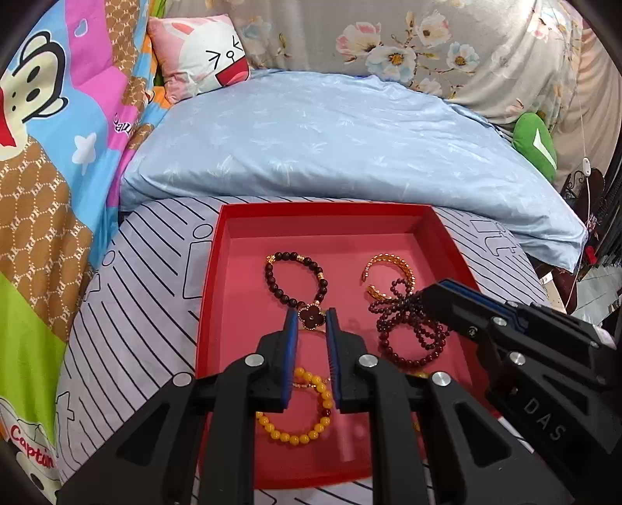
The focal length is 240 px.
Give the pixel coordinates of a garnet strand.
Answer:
(404,307)

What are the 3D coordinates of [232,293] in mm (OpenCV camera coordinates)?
(-75, 39, 218)

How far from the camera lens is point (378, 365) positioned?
2.91 inches

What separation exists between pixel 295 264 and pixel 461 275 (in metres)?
0.173

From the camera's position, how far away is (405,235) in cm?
28.7

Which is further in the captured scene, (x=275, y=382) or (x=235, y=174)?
(x=235, y=174)

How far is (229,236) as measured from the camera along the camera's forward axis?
0.251 metres

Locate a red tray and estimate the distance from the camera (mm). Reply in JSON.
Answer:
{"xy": [212, 272], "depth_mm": 185}

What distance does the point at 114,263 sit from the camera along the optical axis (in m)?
0.225

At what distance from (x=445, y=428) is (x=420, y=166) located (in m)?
0.396

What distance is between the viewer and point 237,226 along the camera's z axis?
0.249 meters

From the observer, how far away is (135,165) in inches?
11.71

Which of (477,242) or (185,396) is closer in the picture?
(185,396)

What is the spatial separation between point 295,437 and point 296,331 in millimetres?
105

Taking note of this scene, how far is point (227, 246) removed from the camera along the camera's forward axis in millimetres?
241

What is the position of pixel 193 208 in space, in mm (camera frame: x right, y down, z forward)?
(-159, -60, 292)

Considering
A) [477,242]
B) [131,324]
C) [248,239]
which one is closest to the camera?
[131,324]

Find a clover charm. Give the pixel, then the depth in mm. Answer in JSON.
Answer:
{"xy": [311, 317], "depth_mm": 131}

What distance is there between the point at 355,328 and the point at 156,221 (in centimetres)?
28.1

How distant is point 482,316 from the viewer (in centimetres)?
8.7
